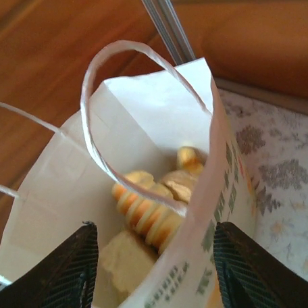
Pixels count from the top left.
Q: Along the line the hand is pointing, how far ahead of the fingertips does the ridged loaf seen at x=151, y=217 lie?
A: 13.7 centimetres
